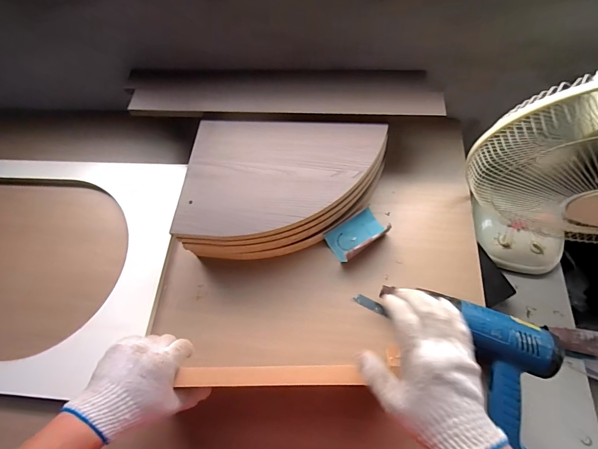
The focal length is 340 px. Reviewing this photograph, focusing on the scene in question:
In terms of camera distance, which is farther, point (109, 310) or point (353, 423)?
point (109, 310)

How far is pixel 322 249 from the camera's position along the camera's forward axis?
0.666m

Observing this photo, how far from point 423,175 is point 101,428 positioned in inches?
26.83

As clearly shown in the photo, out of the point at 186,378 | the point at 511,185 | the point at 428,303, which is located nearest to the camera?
the point at 428,303

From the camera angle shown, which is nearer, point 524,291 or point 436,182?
point 436,182

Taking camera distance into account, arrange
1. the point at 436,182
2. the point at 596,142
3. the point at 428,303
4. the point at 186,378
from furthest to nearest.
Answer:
the point at 436,182 > the point at 596,142 > the point at 186,378 > the point at 428,303

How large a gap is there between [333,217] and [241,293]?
0.751 ft

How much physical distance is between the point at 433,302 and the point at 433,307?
1.3cm

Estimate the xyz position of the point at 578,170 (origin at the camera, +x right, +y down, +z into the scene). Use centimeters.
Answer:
(45.3, -8.7, 54.2)

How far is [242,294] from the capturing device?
648 mm

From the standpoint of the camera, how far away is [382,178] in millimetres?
720

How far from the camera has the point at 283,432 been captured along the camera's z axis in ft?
1.801

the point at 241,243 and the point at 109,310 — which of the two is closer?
the point at 241,243

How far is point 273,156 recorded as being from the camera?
2.097 feet

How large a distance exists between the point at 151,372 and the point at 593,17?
860mm

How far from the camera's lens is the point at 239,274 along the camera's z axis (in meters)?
0.659

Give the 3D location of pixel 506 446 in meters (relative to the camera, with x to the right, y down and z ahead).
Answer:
(0.193, 0.206, 0.312)

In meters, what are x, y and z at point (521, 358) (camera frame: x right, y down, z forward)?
(0.333, 0.201, 0.501)

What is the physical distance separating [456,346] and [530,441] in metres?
0.526

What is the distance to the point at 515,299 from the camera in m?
0.780

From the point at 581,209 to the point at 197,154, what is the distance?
65.9 centimetres

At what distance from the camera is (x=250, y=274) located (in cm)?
66.0

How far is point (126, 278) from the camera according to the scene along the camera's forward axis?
0.673 metres
